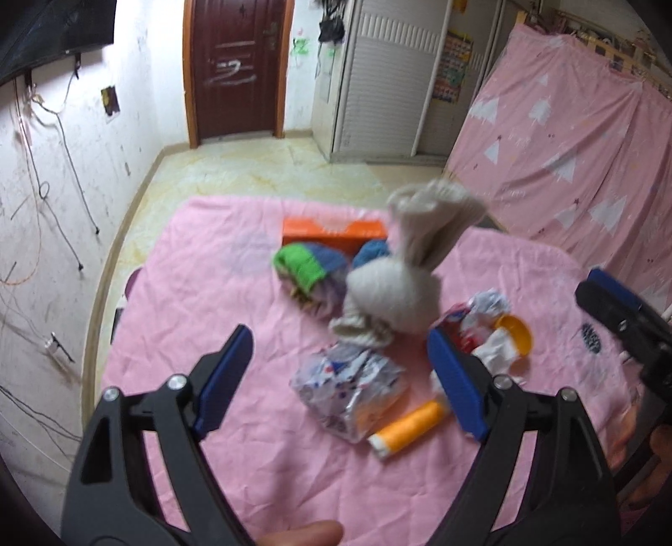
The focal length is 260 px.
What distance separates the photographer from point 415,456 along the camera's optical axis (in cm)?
12.6

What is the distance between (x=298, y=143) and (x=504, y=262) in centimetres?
227.2

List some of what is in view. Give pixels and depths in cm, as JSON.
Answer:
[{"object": "pink desk cloth", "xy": [201, 294], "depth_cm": 18.4}, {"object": "orange bottle", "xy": [409, 426], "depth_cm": 13.0}, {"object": "crumpled wrapper", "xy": [350, 388], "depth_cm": 13.1}]

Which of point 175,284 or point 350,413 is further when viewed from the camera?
point 175,284

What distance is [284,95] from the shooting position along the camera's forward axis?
1.89m

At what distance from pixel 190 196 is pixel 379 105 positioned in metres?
1.50

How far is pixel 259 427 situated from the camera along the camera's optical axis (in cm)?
12.9

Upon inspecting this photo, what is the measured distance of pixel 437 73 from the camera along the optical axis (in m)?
1.54

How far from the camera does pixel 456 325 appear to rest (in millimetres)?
168

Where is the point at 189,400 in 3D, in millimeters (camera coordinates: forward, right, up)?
(64, -48, -43)

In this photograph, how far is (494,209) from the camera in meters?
1.31

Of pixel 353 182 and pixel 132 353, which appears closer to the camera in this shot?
pixel 132 353

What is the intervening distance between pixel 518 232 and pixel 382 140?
4.218 ft

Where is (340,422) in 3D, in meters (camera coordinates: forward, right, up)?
(0.125, 0.001, -0.087)

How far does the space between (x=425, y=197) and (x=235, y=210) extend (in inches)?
7.67

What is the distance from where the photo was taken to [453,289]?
22.6 cm

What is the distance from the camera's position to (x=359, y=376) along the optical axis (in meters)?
0.14

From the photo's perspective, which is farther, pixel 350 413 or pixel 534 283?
pixel 534 283
